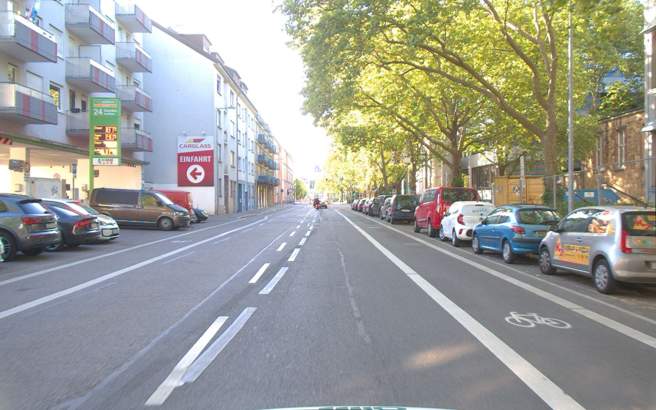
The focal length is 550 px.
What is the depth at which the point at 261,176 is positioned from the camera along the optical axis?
73.9 meters

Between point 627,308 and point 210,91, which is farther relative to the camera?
point 210,91

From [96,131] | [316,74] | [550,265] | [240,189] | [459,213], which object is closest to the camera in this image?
[550,265]

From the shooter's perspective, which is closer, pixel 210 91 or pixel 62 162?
pixel 62 162

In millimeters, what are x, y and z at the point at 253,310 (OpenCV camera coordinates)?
(-1077, 1383, 7384)

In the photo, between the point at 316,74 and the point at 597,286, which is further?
the point at 316,74

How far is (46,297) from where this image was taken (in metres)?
8.71

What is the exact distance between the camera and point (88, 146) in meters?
31.7

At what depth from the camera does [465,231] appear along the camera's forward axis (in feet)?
59.7

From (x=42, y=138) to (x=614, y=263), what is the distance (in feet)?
84.6

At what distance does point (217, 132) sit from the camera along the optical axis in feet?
153

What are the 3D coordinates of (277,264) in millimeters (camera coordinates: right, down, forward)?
(-1227, 1328, 12223)

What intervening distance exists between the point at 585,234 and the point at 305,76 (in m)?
18.2

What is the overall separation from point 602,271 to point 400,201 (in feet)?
80.3

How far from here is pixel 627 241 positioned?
30.3 ft

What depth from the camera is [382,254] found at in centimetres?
1425

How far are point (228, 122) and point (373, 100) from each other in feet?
60.0

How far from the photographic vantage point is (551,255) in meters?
11.9

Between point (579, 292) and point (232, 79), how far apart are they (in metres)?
48.7

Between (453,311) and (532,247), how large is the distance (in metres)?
6.97

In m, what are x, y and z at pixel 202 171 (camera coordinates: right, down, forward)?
(-10.97, -2.40, 46.12)

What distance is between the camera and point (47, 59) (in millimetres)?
28349

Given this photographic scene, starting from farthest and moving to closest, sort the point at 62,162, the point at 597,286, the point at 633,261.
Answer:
the point at 62,162
the point at 597,286
the point at 633,261
